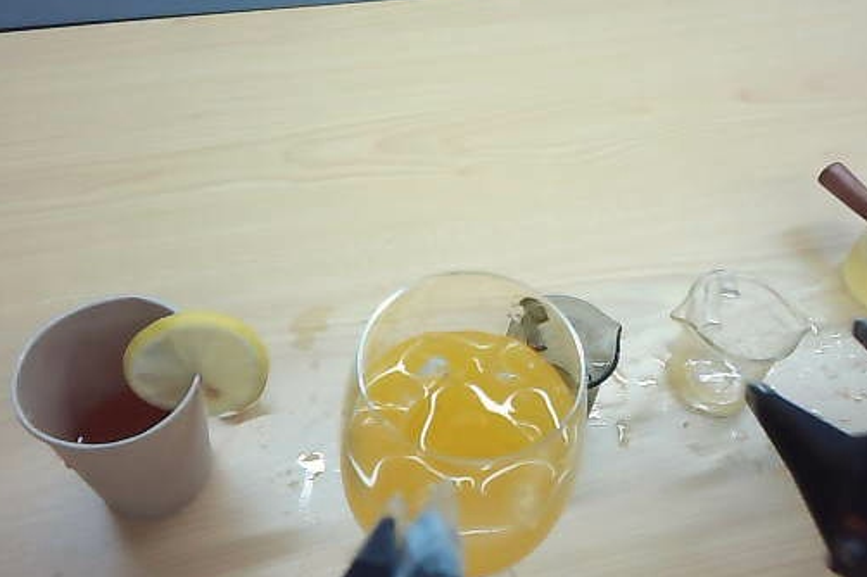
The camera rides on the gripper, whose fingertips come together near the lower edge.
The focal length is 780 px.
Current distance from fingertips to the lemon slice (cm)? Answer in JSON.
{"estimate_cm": 25.9}
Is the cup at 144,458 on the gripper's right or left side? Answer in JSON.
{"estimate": "left"}
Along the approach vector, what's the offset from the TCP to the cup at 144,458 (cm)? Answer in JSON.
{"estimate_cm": 17.5}
